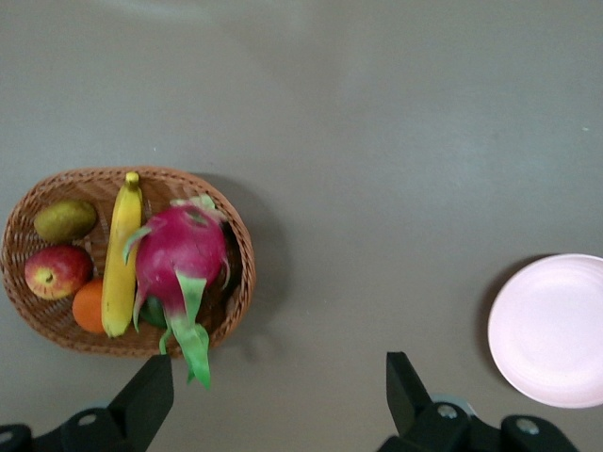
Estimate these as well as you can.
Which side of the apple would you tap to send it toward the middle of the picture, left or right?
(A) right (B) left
B
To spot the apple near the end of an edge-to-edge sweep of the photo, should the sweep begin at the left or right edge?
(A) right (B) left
A
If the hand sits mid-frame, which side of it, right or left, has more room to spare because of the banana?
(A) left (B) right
B
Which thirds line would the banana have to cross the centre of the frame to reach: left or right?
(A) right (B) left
A
